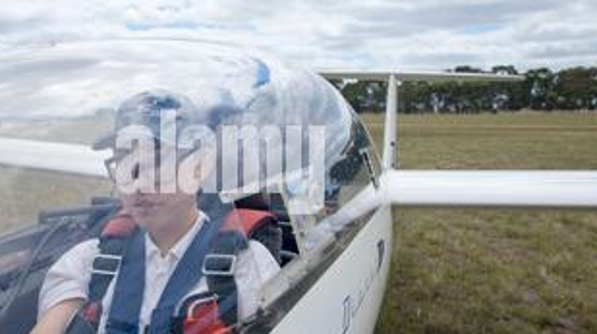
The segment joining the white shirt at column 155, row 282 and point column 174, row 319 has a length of 9 cm.
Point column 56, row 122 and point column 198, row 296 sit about 44 cm from each other.
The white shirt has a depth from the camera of 138 cm.
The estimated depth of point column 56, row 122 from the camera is 145 cm.
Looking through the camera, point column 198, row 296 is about 138 cm away.
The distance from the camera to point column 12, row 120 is 140 cm.
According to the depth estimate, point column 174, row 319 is 133 cm from the camera.
